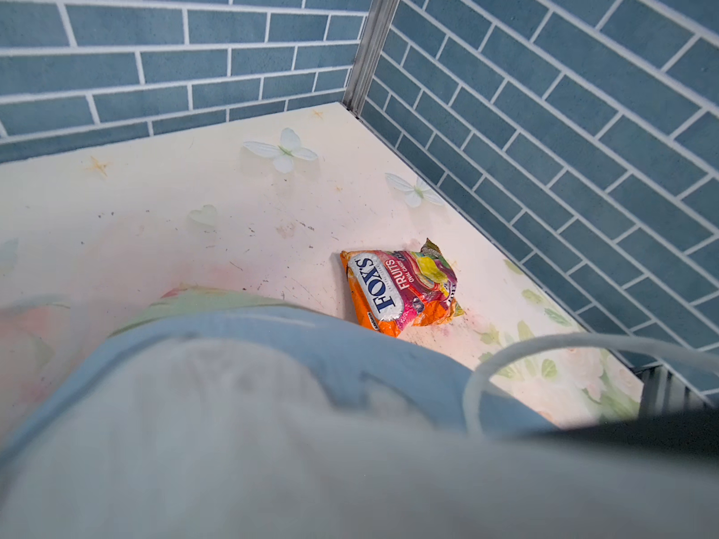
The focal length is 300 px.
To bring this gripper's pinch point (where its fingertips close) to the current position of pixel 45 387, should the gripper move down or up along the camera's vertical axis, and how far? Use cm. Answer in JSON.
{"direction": "down", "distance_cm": 2.9}

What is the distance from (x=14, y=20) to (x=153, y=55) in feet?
0.393

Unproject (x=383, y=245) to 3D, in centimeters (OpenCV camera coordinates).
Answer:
(3.2, -3.0, 44.3)

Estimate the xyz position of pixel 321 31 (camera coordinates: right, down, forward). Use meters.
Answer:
(-0.065, -0.362, 0.513)

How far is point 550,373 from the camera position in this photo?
433 millimetres

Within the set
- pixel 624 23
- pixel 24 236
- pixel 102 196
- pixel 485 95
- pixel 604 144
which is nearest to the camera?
pixel 24 236

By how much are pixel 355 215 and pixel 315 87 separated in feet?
0.929

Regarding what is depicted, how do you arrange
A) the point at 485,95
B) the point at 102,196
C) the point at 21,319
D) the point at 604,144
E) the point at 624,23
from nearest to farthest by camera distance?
1. the point at 21,319
2. the point at 102,196
3. the point at 624,23
4. the point at 604,144
5. the point at 485,95

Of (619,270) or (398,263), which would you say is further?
(619,270)

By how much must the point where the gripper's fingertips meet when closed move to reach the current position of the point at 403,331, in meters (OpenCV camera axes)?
(0.060, 0.016, 0.280)

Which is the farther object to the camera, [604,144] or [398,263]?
[604,144]

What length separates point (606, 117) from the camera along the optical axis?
18.13 inches

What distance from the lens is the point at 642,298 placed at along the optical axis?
1.700 feet

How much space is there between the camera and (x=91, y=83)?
0.332 metres

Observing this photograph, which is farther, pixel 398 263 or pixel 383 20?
pixel 383 20

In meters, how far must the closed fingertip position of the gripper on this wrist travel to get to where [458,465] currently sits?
0.049

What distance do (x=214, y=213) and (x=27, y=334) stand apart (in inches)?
7.87

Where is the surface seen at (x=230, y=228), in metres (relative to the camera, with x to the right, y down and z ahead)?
(-0.157, -0.045, 0.355)

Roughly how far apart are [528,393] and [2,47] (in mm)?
660

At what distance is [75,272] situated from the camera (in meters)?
0.262

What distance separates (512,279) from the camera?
0.520 metres

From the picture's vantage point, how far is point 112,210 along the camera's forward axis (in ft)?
1.011

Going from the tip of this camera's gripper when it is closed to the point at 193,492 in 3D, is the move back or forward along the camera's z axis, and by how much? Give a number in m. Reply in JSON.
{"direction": "back", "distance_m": 0.019}

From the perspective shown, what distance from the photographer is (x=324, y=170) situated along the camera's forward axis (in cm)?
48.8

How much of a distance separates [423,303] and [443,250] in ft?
0.552

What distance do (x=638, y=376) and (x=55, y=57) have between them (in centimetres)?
89.5

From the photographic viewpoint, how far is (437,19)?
536mm
